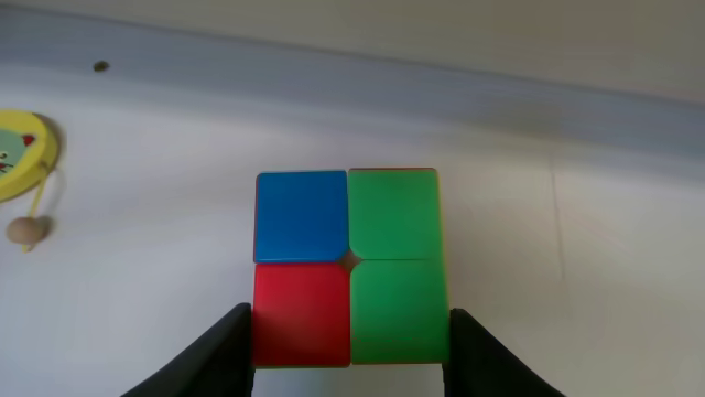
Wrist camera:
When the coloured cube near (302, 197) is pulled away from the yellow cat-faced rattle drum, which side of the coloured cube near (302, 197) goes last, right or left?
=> left
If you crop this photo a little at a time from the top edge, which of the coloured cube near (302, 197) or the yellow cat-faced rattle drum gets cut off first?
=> the yellow cat-faced rattle drum
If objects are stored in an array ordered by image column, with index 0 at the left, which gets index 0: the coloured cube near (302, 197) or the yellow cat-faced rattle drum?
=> the yellow cat-faced rattle drum
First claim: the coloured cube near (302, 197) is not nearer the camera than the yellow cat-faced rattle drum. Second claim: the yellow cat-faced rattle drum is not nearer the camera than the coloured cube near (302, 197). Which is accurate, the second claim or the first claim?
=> the second claim
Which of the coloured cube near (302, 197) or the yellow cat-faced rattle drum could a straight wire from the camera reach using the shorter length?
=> the coloured cube
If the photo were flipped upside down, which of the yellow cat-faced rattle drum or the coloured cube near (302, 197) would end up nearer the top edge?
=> the coloured cube
